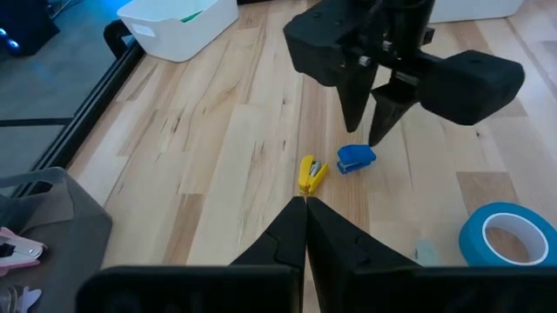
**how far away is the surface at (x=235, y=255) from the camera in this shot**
27.3 cm

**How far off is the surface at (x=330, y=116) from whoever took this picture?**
36.3 cm

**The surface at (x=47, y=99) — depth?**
215.0 cm

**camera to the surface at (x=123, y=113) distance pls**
44.5 cm

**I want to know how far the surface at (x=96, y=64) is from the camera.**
236.1 cm

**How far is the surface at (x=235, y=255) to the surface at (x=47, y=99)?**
262.8 cm

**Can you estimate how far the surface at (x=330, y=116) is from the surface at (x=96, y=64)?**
267.9 cm

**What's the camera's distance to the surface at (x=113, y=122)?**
43.5 cm

